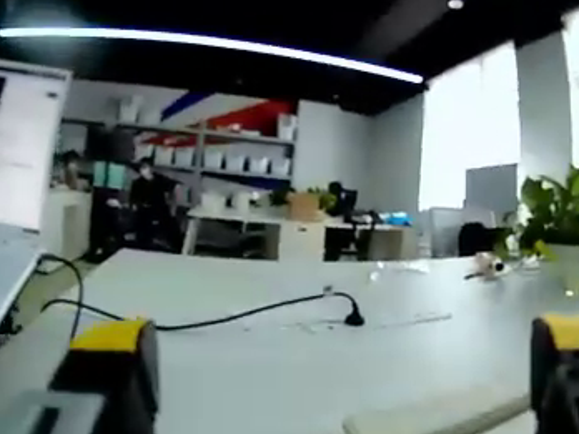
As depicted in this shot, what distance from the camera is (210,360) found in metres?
0.43

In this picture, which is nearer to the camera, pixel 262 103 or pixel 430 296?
pixel 430 296

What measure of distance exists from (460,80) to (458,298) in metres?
3.63

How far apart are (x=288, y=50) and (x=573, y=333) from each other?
3995 mm

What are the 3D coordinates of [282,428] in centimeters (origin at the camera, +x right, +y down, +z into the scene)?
(-1.6, 20.6, 29.3)

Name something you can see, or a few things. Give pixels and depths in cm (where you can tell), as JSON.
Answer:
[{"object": "black cable", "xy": [222, 321]}, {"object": "white table", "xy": [252, 374], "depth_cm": 40.0}]

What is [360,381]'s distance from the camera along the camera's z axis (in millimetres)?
391

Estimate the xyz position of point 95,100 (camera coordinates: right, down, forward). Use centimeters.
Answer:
(-309.8, -165.1, 459.4)

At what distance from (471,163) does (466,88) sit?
0.90 m

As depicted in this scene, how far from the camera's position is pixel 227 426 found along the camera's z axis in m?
0.29

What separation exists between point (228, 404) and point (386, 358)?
239 mm

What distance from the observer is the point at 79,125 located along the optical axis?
4.50 metres

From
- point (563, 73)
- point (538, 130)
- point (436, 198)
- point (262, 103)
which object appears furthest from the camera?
point (262, 103)

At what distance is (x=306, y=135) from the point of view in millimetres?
5348

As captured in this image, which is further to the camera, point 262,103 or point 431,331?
point 262,103

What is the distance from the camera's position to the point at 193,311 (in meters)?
0.60

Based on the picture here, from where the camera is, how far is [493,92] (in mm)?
2971

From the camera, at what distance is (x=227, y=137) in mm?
5057
